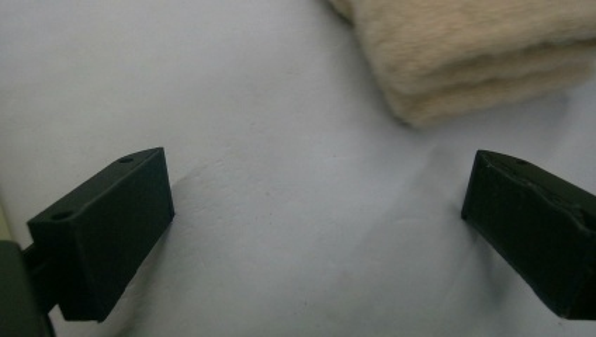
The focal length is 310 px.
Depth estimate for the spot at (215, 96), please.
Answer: Around 11.4 centimeters
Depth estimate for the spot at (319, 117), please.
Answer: Around 11.2 centimeters
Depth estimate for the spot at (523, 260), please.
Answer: Around 6.7 centimeters
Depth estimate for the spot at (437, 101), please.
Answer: Around 10.0 centimeters
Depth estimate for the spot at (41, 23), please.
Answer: Around 12.7 centimeters
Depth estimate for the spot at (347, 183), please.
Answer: Around 10.1 centimeters
